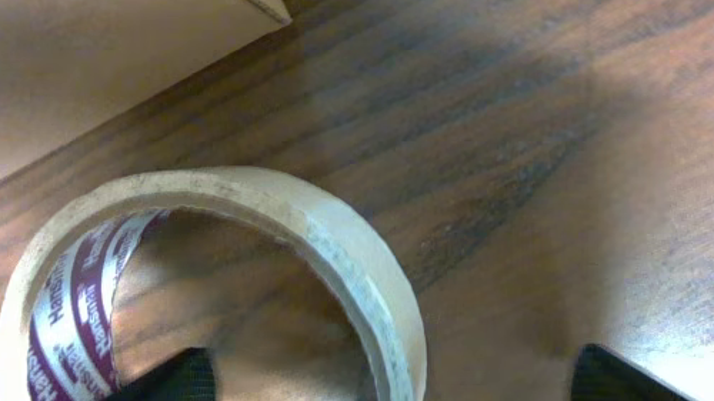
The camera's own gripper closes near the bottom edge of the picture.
**Question:** Estimate the camera's range to the box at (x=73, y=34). Reply in plain English.
**Answer:** Measured from the camera, the box is 0.07m away.

**Question:** The box is on the left or the right of the end effector? Reply in plain English.
**Answer:** The box lies to the gripper's left.

**Question:** In the end effector's frame, where vertically is the box compared with the gripper's line of pointing? Reply in plain English.
**Answer:** For the arm to point straight at the box, its up/down shift in the gripper's own frame is 0.07m up.

